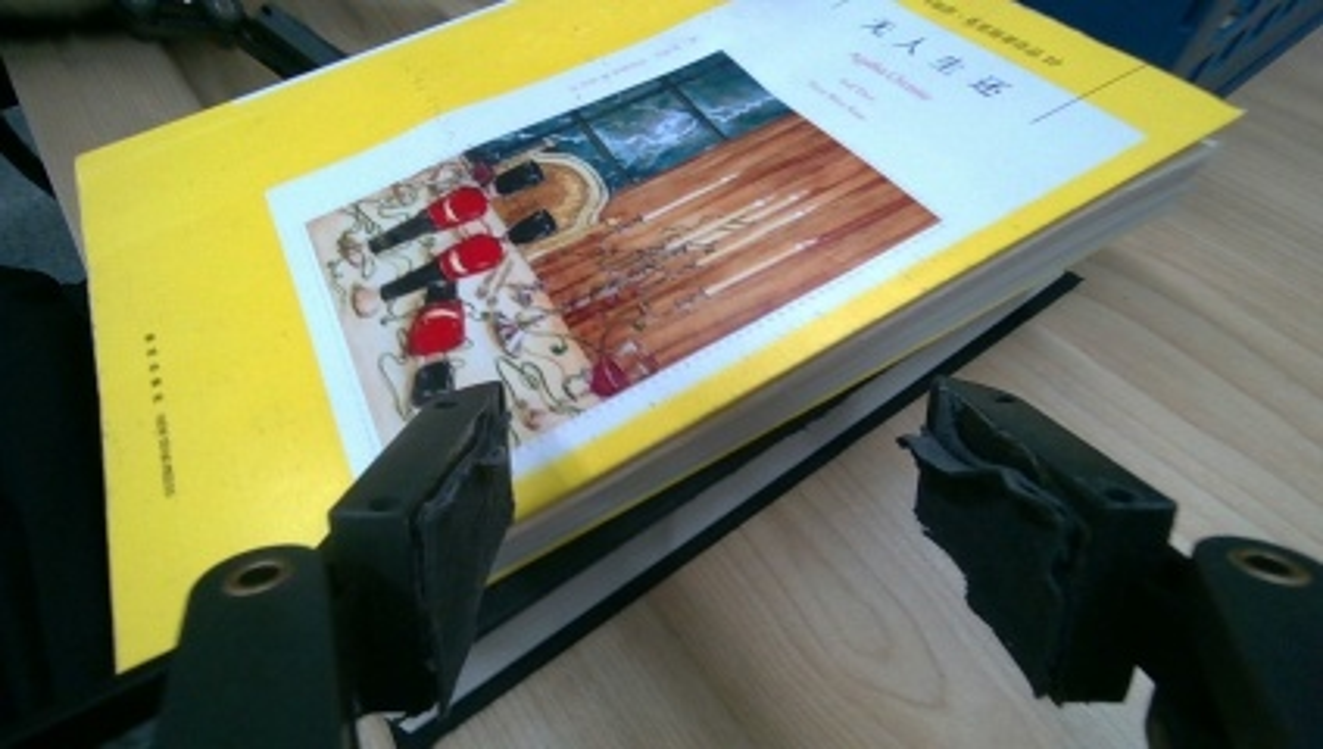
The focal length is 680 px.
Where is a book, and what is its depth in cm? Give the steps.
Position in the image: (591, 204)
Edges: (107, 432), (1139, 65)
Span in the image = √((1139 − 107)² + (432 − 65)²) = 1095 px
Real span ≈ 24.7 cm
Distance = focal length × real span / span in the image = 680 × 24.7 / 1095 = 15.3 cm
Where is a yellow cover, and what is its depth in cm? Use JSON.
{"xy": [226, 463], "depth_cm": 12.9}
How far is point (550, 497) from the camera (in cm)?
11.9
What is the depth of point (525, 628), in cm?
14.9
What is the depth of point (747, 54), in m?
0.19
